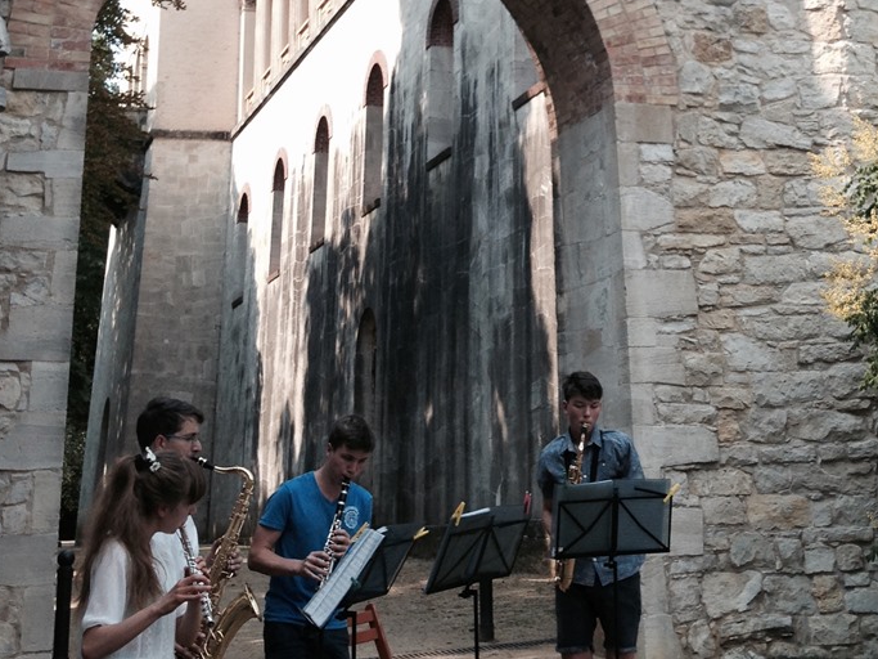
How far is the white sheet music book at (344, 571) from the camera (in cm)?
479.7
